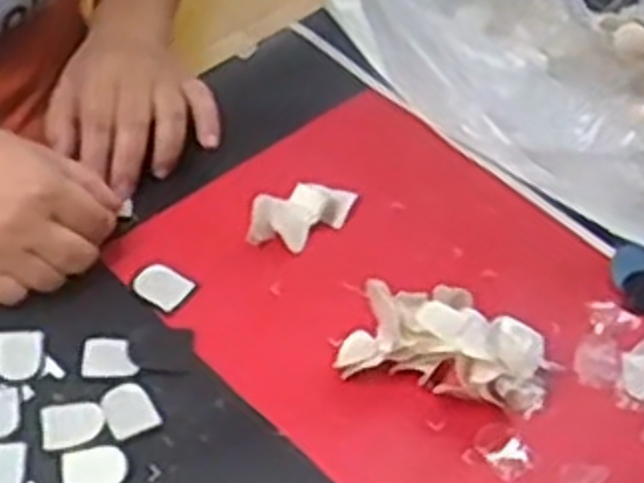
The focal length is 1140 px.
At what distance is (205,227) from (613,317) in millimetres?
230

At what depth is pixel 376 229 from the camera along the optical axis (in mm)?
661

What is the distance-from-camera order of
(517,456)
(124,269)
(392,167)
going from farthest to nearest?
(392,167), (124,269), (517,456)

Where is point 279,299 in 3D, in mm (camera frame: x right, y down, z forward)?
(-23, 31, 622)

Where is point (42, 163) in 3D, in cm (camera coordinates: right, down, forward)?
(-14.6, -4.1, 59.6)

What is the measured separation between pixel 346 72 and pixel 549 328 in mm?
235

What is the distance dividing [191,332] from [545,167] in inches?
8.74

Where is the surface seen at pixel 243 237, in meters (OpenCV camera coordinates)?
(-0.044, -0.002, 0.634)

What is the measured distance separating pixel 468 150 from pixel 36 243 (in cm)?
27.4

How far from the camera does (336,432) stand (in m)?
0.563

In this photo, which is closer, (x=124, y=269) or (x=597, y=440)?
(x=597, y=440)

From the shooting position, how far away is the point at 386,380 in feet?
1.906

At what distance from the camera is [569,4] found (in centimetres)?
73.0

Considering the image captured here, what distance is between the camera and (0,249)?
1.906ft

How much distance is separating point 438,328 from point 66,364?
7.53 inches

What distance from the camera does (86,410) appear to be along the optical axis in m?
0.564

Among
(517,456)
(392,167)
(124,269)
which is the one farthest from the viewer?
(392,167)

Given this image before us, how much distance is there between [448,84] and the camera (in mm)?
696

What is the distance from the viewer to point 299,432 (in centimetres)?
56.5

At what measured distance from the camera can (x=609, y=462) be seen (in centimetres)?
56.2

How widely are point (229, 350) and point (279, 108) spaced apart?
0.702 feet

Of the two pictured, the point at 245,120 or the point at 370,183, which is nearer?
the point at 370,183
